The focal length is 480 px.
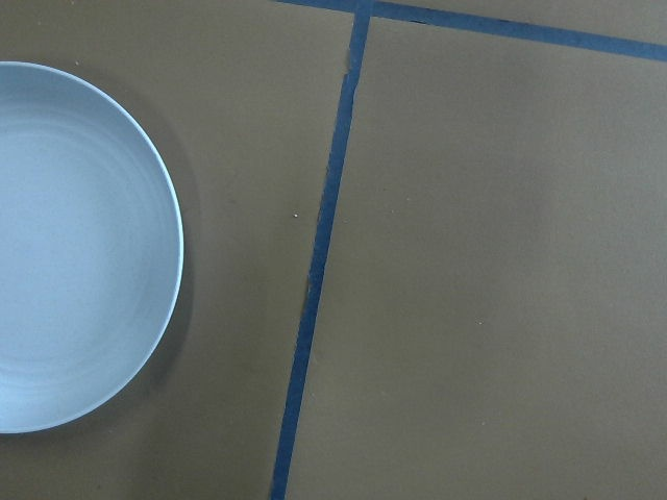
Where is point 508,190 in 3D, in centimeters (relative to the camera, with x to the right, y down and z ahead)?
(11.1, -3.7, 31.0)

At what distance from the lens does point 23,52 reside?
32.1cm

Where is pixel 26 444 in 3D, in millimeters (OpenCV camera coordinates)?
(-208, 132, 323)

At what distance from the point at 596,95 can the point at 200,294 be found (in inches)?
11.27

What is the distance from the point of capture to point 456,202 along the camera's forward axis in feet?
1.020

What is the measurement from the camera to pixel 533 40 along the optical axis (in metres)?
0.308

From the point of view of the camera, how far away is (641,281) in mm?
307

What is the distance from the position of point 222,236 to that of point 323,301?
0.079 m

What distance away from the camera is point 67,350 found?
0.313m

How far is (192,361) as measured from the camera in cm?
31.8

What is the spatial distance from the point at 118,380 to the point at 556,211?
0.970 feet

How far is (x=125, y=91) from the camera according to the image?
1.045 ft

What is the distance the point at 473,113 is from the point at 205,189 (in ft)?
0.593

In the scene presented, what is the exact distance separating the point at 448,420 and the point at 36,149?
12.67 inches

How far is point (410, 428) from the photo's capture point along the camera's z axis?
12.33 inches

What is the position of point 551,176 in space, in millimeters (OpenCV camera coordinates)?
(139, -46, 309)

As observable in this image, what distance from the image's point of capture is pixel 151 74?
318 mm

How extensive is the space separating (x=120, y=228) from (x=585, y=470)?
339 millimetres
